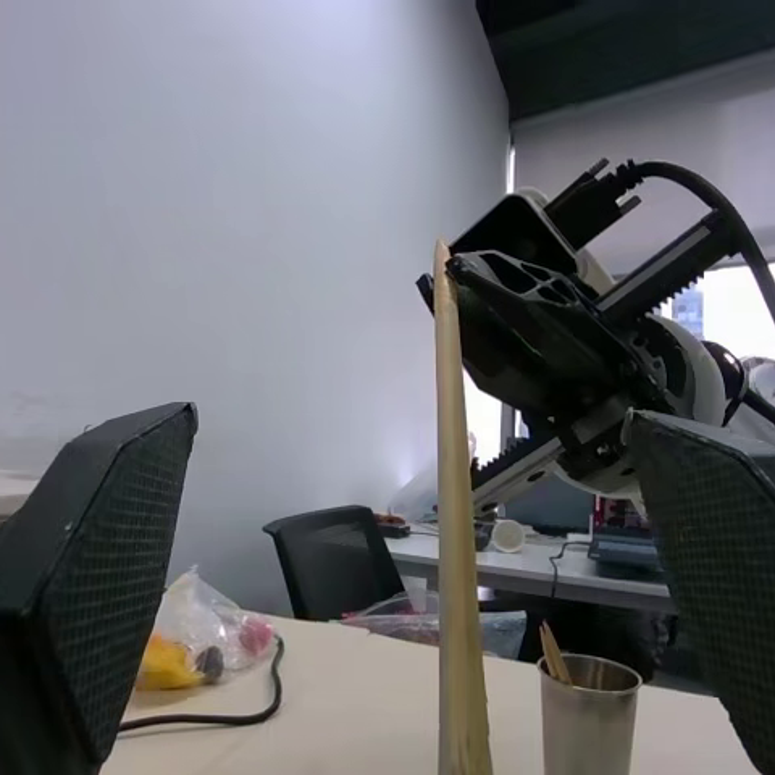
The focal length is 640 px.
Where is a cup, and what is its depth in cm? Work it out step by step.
Pixel: (588, 714)
Edge pixels: (543, 714), (635, 714)
Apparent span = 635 - 543 = 92 px
Real span: about 5.4 cm
Distance = focal length * real span / apparent span = 640 * 5.4 / 92 = 37.6 cm
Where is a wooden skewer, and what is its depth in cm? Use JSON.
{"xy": [462, 687], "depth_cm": 8.1}
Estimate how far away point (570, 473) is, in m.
0.22
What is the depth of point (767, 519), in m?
0.07
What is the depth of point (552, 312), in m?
0.18
